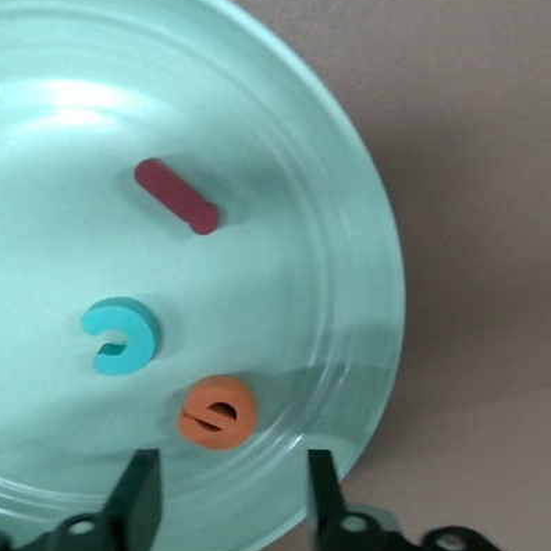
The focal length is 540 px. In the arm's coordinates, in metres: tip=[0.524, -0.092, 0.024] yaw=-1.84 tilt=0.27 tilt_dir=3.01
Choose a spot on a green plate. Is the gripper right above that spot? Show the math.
Green plate: at (0, 74)
Spot straight below the gripper: (233, 443)
Gap right in the image ≈ -0.058 m
Gap up in the image ≈ 0.117 m
Image right, in the arm's axes = (cos(yaw), sin(yaw)) = (cos(-1.84), sin(-1.84)) = (-0.266, -0.964)
Image up, in the arm's axes = (-sin(yaw), cos(yaw)) = (0.964, -0.266)
Move = gap right · image right + gap up · image up = -0.058 · (-0.266, -0.964) + 0.117 · (0.964, -0.266) = (0.128, 0.025) m
Target = tip + move = (0.524, -0.092) + (0.128, 0.025) = (0.652, -0.067) m
Distance to move = √(0.128² + 0.025²) = 0.130 m
Lined up (within 0.02 m)? 0.130 ≥ 0.02, so no
